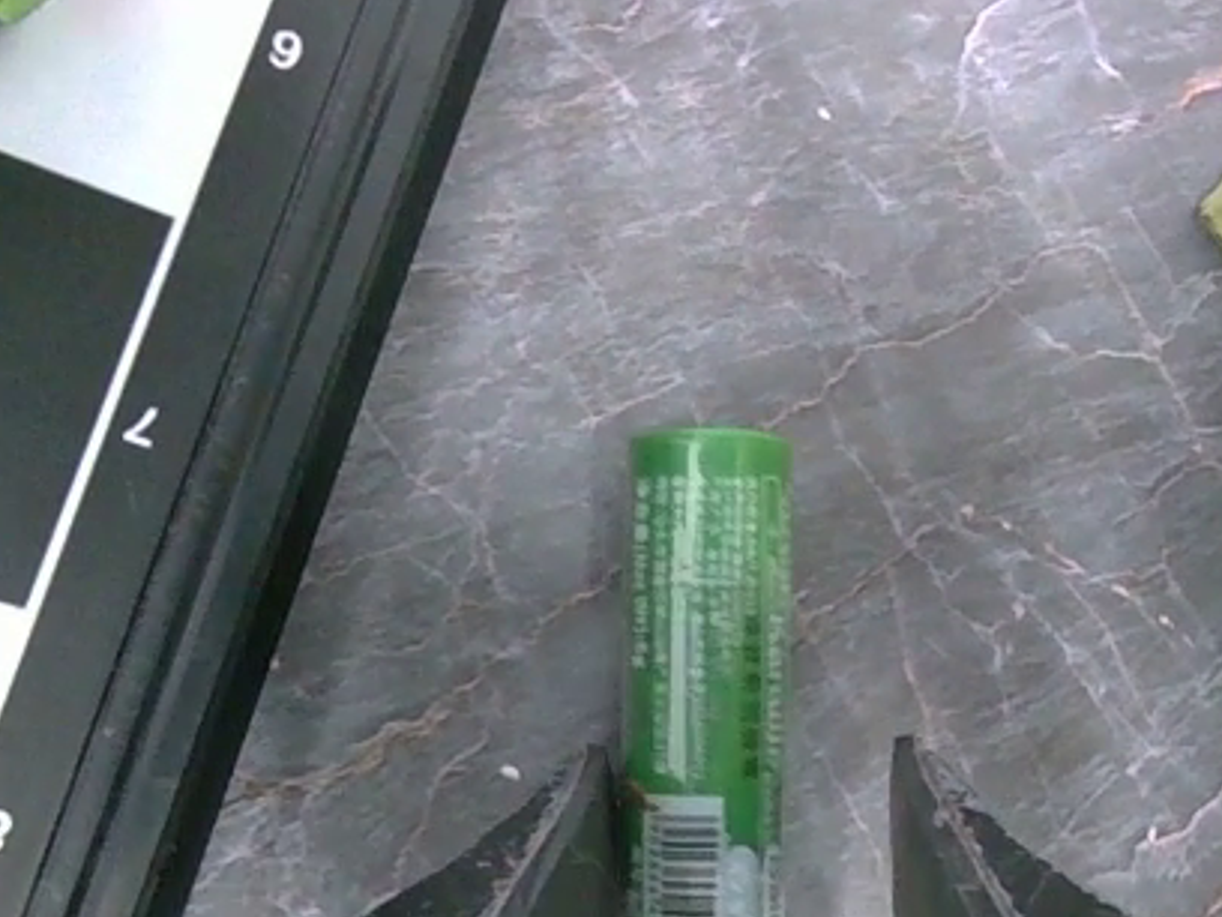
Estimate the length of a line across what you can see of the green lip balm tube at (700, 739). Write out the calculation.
Real span ~ 1.7 cm
Edge pixels: (624, 738), (783, 741)
Span in pixels = sqrt((783 - 624)**2 + (741 - 738)**2) = 159 px
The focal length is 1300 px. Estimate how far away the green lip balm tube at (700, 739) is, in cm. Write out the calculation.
Depth = focal length * real span / span in pixels = 1300 * 1.7 / 159 = 13.9 cm
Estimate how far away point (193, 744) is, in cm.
10.8
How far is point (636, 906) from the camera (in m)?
0.139
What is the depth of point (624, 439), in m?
0.158
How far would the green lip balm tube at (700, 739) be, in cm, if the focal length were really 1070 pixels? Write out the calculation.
Depth = focal length * real span / span in pixels = 1070 * 1.7 / 159 = 11.4 cm
